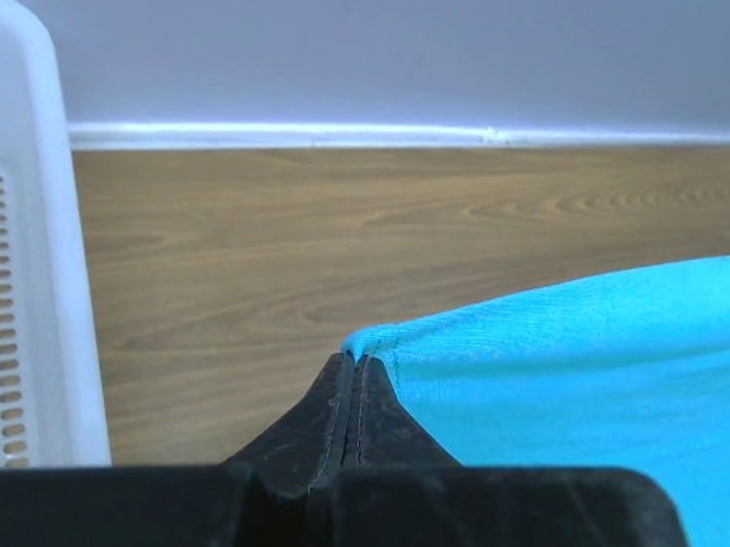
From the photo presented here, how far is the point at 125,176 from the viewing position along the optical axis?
15.39 inches

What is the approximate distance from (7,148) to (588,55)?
1.415 feet

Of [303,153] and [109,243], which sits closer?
[109,243]

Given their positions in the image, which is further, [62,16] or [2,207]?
[2,207]

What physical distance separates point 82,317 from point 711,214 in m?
0.592

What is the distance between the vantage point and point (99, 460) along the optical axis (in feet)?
0.731

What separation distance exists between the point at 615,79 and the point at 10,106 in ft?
1.529

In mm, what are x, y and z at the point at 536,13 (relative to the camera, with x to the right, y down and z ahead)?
(122, -184, 395)

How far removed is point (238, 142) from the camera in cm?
43.1

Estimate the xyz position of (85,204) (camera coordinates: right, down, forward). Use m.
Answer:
(-0.187, -0.046, 0.374)

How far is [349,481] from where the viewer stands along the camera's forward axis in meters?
0.035

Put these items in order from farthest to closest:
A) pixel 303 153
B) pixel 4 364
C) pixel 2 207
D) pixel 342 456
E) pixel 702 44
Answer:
1. pixel 702 44
2. pixel 303 153
3. pixel 2 207
4. pixel 4 364
5. pixel 342 456

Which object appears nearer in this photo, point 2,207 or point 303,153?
point 2,207

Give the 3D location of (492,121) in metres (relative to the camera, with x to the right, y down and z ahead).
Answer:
(0.118, -0.140, 0.513)

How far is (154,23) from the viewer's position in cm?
33.4

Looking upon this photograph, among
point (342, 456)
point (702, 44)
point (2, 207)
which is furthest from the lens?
point (702, 44)

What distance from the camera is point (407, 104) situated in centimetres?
46.2

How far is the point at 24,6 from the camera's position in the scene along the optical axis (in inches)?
12.07

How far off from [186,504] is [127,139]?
0.421m

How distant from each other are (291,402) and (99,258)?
157 mm

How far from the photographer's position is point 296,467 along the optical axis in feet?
0.244

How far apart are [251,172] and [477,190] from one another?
19.4 centimetres

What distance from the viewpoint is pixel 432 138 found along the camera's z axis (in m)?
0.493
